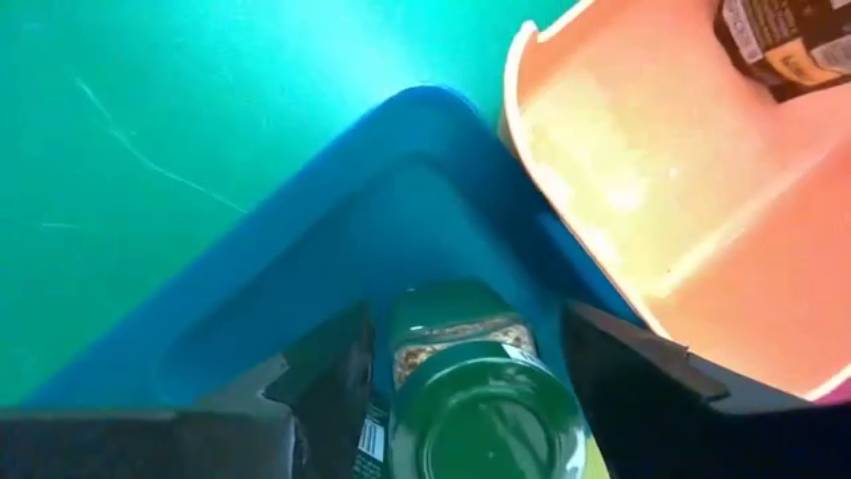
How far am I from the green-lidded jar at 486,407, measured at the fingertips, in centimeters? 2.2 cm
